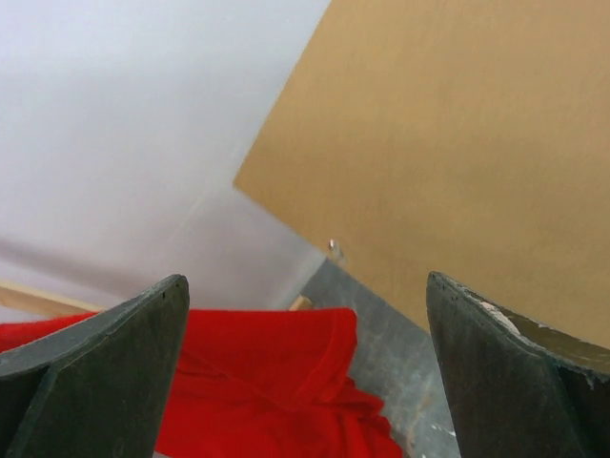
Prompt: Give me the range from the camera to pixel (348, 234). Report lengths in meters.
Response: about 0.331 meters

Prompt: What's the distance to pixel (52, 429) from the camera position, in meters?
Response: about 0.070 meters

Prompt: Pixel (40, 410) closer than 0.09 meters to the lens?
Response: yes

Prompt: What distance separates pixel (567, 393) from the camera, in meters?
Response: about 0.066 meters

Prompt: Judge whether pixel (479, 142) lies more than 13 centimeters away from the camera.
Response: yes

